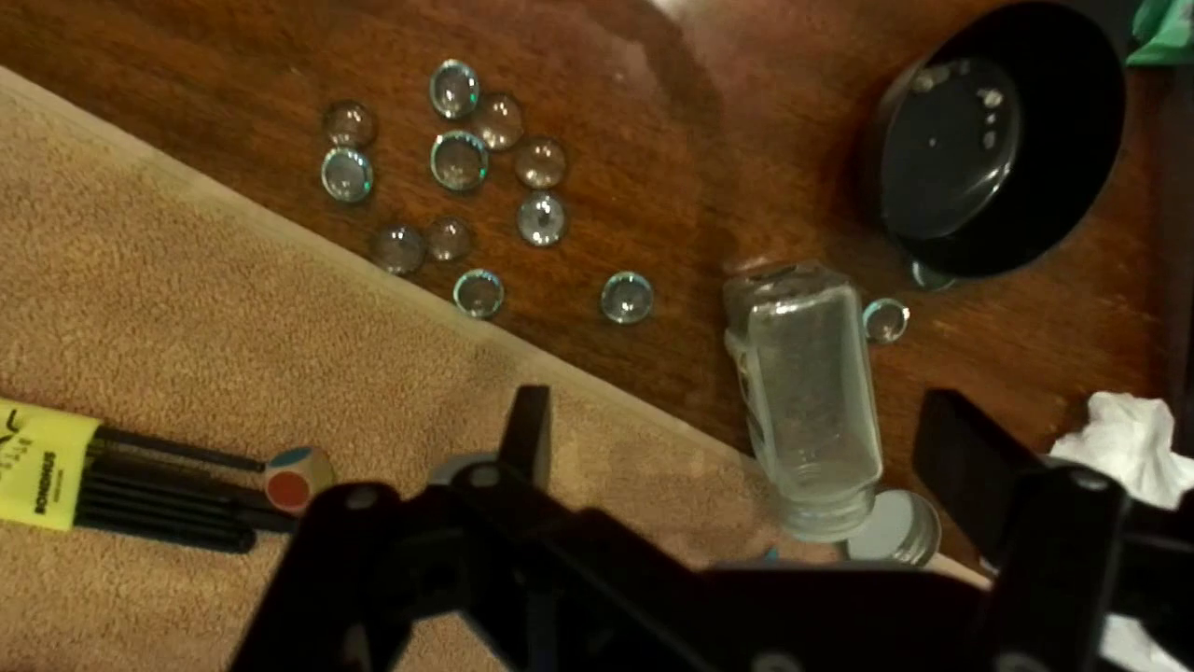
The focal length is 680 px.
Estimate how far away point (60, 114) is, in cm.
24.3
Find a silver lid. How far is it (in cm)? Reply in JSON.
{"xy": [896, 530], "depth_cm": 30.2}
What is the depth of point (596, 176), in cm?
26.1
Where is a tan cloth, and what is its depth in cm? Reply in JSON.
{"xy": [233, 374], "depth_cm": 27.2}
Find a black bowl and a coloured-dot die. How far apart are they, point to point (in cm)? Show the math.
Black bowl: pixel (1073, 139), depth ≈ 24.7 cm
Coloured-dot die: pixel (295, 482), depth ≈ 26.5 cm
Difference across the image ≈ 31.6 cm
Depth difference = 26.5 - 24.7 = 1.8 cm
Total distance = √(difference across the image² + depth difference²) = √(31.6² + 1.8²) = 31.7 cm
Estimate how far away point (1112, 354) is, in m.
0.298
